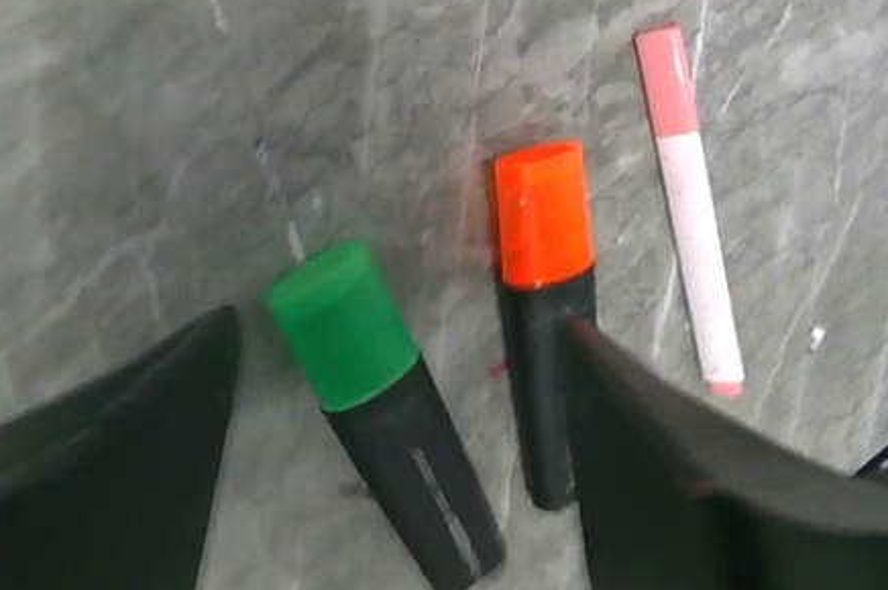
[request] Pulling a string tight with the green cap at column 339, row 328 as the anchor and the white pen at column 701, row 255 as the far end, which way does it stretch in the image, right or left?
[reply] Right.
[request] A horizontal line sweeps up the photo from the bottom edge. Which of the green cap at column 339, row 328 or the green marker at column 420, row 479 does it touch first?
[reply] The green marker.
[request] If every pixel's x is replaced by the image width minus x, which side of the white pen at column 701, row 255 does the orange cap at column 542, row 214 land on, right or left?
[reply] Right.
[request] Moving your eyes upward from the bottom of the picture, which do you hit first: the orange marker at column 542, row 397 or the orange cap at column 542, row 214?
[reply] The orange marker.
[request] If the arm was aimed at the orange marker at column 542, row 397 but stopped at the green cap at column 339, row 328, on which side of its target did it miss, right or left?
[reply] Left.
